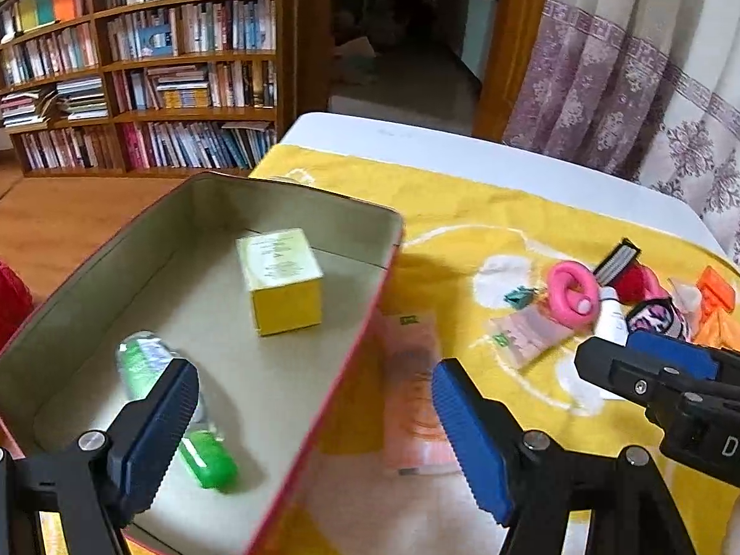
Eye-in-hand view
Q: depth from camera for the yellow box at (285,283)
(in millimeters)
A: 221 millimeters
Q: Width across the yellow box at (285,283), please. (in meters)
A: 0.045 meters
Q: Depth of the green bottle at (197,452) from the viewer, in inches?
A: 6.5 inches
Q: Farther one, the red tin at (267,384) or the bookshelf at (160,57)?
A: the bookshelf
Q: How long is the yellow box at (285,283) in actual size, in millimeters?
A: 66 millimeters
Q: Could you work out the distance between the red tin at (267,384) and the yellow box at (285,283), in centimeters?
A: 6.2 centimeters
